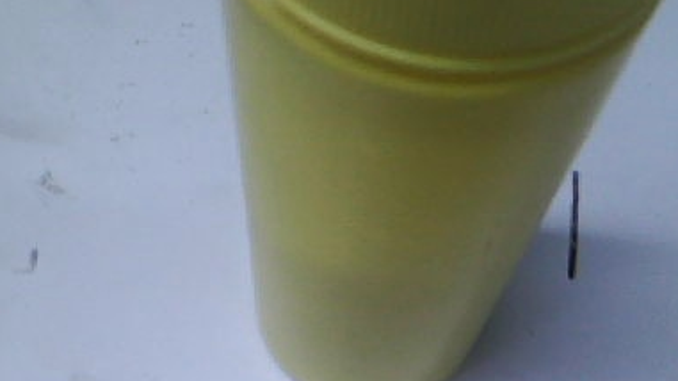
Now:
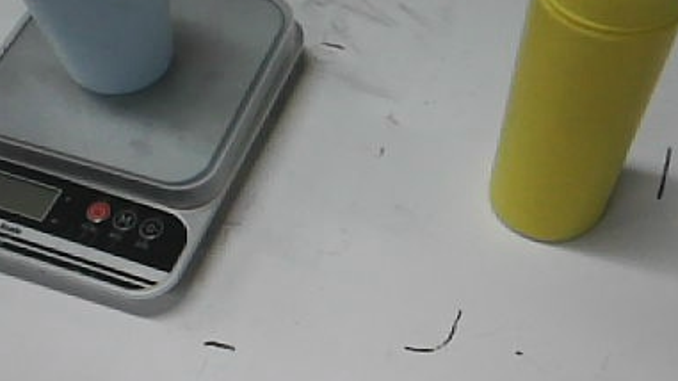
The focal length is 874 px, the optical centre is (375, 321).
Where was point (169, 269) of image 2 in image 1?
out of view
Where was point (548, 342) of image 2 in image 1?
out of view
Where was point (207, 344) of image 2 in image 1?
out of view
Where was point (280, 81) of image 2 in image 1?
out of view
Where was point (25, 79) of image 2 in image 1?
out of view
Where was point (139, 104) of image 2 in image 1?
out of view
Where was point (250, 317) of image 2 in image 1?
out of view
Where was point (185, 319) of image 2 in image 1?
out of view
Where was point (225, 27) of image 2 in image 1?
out of view
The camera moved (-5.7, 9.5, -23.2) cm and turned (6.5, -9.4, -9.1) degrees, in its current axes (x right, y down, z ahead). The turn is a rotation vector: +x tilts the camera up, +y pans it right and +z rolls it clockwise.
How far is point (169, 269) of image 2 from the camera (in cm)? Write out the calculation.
In image 1: out of view, so can't triangulate
Depth: about 43.0 cm
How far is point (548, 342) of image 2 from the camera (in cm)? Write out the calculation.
In image 1: out of view, so can't triangulate
Depth: about 43.8 cm
